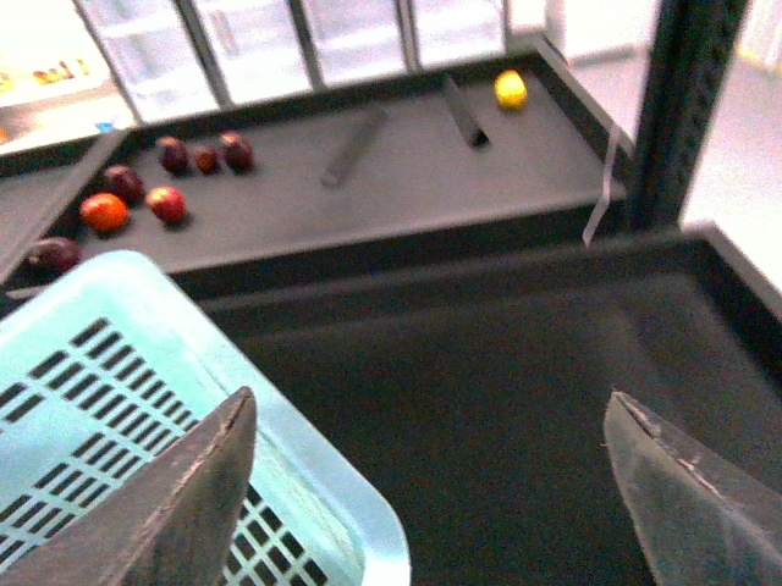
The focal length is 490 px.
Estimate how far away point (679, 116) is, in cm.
58.4
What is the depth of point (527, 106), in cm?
116.6
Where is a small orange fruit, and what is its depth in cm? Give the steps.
Location: (104, 210)
Opposite edges: (89, 197), (120, 228)
Size in the image = √((120 - 89)² + (228 - 197)²) = 44 px
Actual size ≈ 9.5 cm
Distance from the camera = focal length × actual size / size in the image = 490 × 9.5 / 44 = 105.8 cm
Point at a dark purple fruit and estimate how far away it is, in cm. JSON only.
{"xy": [122, 184], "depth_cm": 114.0}
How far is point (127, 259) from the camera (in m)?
0.30
